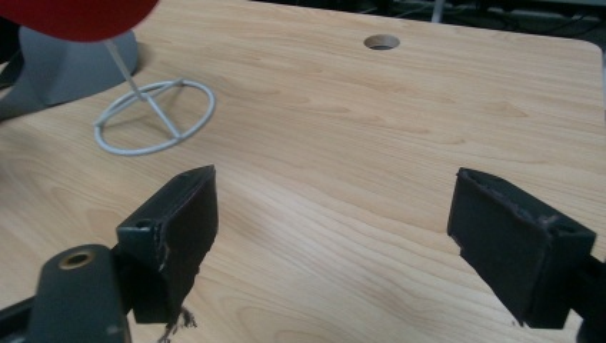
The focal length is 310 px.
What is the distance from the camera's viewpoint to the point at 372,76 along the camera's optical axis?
1.240ft

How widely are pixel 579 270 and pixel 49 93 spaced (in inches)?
20.67

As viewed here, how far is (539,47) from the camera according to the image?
38.7 centimetres

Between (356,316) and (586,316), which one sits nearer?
(586,316)

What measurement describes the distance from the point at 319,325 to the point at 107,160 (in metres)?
0.27

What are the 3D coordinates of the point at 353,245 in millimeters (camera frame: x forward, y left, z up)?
(226, -37, -54)

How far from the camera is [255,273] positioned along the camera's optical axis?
0.22 metres

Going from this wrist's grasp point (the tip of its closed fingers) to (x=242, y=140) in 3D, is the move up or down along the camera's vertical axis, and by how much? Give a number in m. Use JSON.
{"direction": "up", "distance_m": 0.038}

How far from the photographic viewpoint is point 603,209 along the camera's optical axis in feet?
0.74

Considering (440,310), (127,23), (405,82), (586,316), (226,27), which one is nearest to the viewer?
(586,316)

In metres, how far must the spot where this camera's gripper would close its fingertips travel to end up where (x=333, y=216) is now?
0.14

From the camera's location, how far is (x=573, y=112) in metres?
0.30

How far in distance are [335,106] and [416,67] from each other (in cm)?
12.5

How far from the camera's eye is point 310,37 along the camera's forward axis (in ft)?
1.53

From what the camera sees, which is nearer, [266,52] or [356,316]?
[356,316]

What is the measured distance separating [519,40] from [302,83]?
11.51 inches

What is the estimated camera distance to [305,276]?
21.4cm

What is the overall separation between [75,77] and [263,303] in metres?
0.41

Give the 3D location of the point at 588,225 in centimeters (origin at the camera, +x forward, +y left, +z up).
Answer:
(21.9, -20.3, -3.8)

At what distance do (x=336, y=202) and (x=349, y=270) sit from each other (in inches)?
2.34

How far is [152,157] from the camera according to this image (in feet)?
1.03

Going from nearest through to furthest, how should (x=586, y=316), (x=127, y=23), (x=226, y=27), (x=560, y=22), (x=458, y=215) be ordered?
1. (x=586, y=316)
2. (x=458, y=215)
3. (x=127, y=23)
4. (x=226, y=27)
5. (x=560, y=22)

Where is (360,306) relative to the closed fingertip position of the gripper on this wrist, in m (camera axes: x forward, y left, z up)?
(0.084, -0.028, -0.079)

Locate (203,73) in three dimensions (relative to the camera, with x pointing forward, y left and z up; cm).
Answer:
(42.2, 13.4, 13.3)

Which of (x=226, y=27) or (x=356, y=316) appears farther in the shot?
(x=226, y=27)

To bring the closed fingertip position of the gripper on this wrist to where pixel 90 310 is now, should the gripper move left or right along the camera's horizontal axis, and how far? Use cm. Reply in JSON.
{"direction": "left", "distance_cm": 4.2}

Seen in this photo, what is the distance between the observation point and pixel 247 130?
32.9 centimetres
